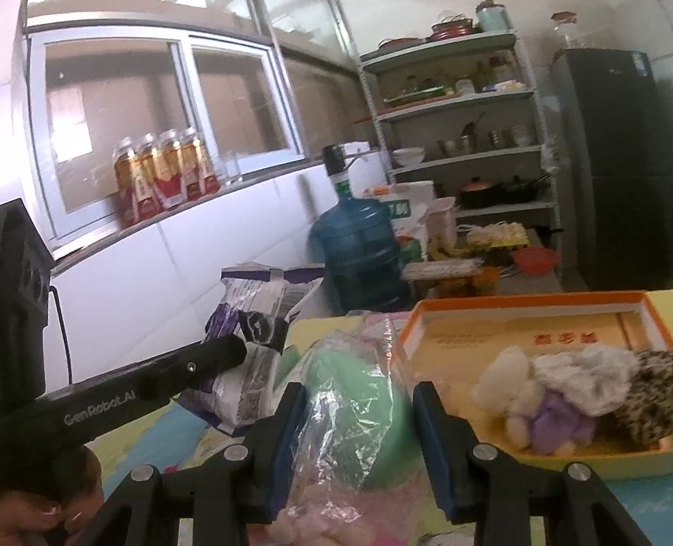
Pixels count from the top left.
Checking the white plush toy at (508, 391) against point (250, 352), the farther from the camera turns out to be the white plush toy at (508, 391).
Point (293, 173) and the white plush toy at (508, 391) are 100 cm apart.
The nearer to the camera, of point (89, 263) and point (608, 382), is point (608, 382).
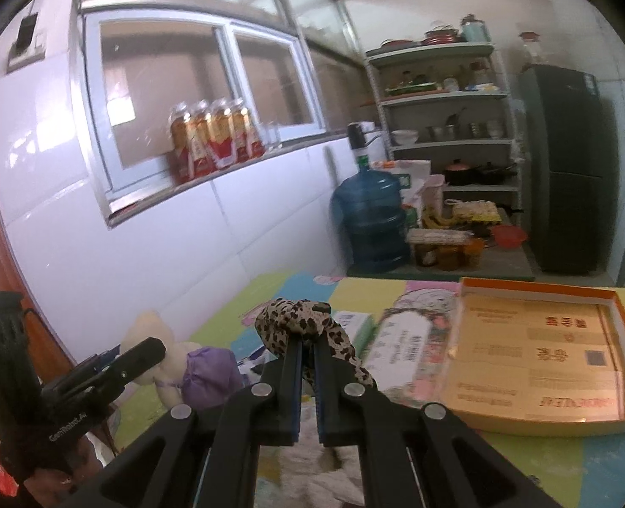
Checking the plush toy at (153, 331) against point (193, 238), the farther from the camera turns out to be point (193, 238).
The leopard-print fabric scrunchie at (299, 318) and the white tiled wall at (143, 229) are 43 cm apart.
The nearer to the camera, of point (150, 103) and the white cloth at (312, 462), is the white cloth at (312, 462).
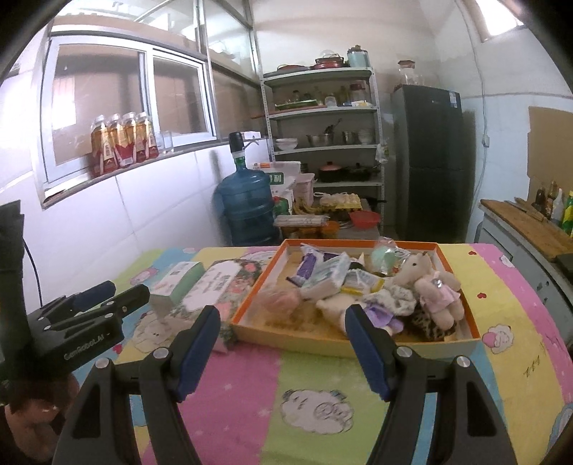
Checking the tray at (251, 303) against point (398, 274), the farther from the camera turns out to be the tray at (251, 303).
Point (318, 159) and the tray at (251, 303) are 202 cm apart.
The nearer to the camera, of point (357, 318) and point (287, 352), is point (357, 318).
